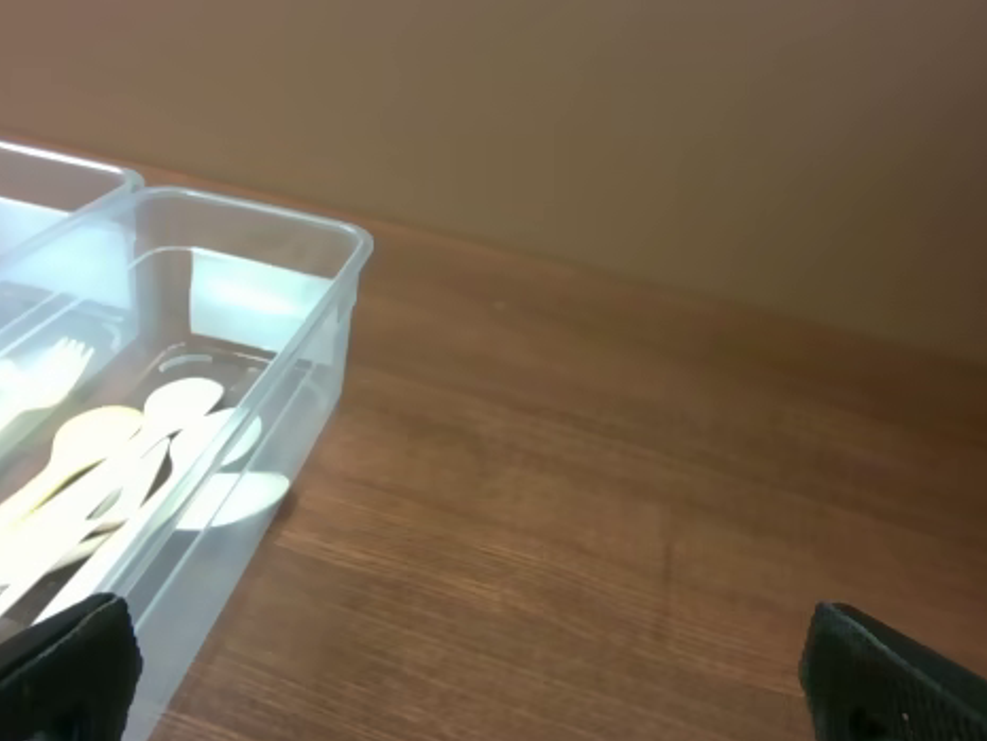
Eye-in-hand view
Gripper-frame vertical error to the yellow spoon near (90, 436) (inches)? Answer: down: 3.7 in
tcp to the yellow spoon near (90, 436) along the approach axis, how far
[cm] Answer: 22.1 cm
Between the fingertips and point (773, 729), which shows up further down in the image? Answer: point (773, 729)
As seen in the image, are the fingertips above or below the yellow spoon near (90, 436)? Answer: below
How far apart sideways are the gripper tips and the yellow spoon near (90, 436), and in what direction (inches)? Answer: left: 7.4 in
